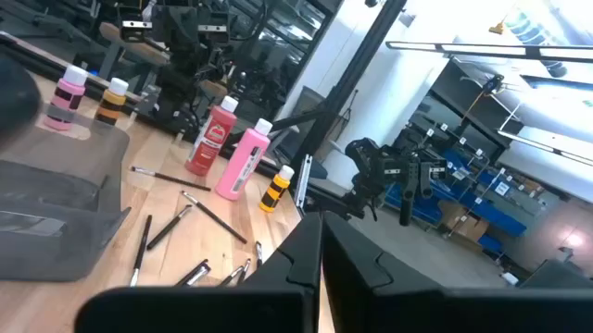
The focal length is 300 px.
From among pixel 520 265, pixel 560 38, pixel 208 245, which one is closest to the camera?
pixel 208 245

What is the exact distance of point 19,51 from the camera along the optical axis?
2.028ft

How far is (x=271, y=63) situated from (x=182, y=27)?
4146 millimetres

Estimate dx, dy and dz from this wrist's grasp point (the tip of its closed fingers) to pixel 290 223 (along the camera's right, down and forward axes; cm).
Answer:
(-2.7, 9.4, 51.9)

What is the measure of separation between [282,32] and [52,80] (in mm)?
4128

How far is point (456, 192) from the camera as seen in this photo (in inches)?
189.69

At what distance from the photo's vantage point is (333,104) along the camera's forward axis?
30.19 inches

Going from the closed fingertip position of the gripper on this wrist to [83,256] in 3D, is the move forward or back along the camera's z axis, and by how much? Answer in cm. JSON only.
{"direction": "forward", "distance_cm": 15.2}

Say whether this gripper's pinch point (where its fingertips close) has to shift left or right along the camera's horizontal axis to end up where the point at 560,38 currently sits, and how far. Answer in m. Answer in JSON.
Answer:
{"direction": "right", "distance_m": 2.359}

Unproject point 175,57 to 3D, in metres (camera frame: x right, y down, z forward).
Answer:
(-0.262, -0.239, 0.637)

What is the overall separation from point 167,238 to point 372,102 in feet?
13.469

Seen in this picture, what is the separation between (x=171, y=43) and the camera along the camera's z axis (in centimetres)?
52.3

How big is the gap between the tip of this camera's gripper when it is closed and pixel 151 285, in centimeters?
26.9

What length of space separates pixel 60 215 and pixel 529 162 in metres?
5.635

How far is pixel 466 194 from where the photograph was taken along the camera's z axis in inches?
188.49

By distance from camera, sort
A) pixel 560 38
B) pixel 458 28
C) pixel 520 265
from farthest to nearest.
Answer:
pixel 520 265, pixel 458 28, pixel 560 38

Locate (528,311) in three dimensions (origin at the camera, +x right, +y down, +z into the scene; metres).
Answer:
(0.028, 0.017, 0.036)

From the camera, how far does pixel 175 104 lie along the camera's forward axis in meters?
0.700

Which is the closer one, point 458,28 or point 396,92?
point 458,28

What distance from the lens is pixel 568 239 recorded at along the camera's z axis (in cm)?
414.1

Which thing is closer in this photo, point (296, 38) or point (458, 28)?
point (458, 28)

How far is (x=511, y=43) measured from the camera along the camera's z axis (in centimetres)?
274.5

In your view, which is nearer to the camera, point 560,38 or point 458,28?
point 560,38

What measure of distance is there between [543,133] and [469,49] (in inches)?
100.44

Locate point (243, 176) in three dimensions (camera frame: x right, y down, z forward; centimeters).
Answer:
(-10.3, 1.3, 56.2)

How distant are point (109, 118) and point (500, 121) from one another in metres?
5.342

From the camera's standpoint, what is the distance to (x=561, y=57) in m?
2.232
